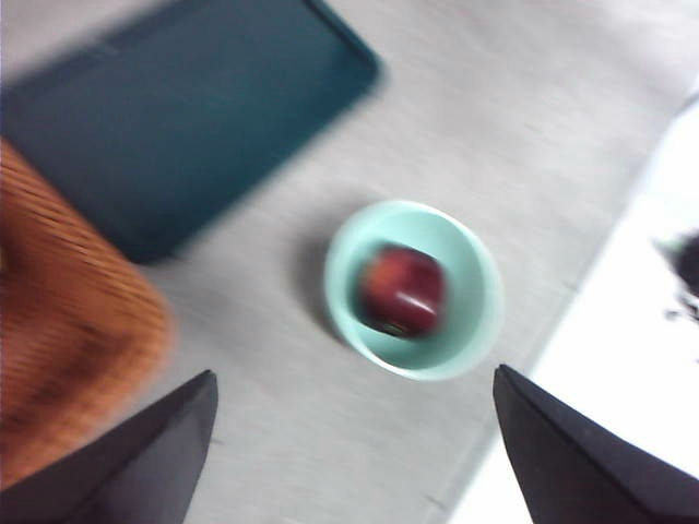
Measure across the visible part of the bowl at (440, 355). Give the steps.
True span ≈ 15.4 cm
Opposite edges: (331, 243), (496, 338)
Span in pixels = √((496 − 331)² + (338 − 243)²) = 190 px
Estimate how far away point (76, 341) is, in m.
0.295
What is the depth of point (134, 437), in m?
0.089
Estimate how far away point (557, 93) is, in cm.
50.7
